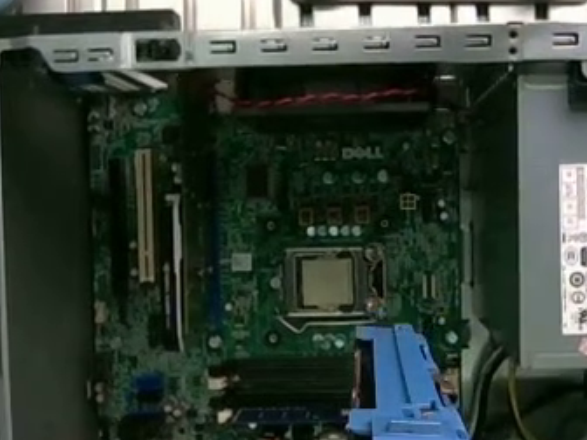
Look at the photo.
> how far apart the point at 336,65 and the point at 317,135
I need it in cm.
Close to 15.7 cm.
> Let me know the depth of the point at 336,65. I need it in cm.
Looks like 29.7 cm.
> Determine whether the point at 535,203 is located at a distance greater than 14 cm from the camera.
yes
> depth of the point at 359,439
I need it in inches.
Roughly 5.8 in from the viewpoint.
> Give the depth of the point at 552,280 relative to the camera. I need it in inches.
It's 12.0 in away.
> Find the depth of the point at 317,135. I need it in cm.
Depth: 45.4 cm.
